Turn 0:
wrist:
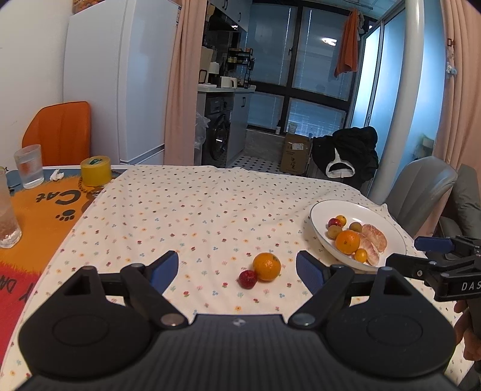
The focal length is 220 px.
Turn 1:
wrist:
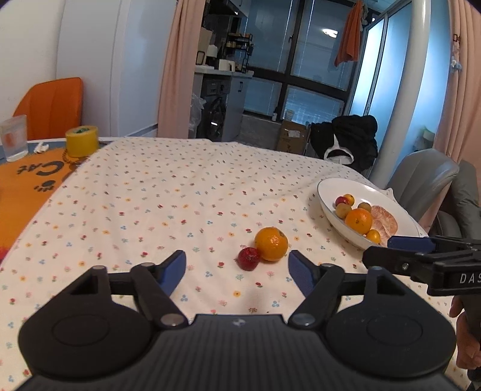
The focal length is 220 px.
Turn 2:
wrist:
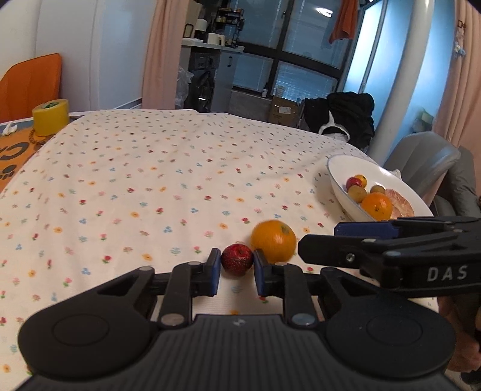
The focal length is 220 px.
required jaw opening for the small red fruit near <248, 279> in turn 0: 1.0 inches.
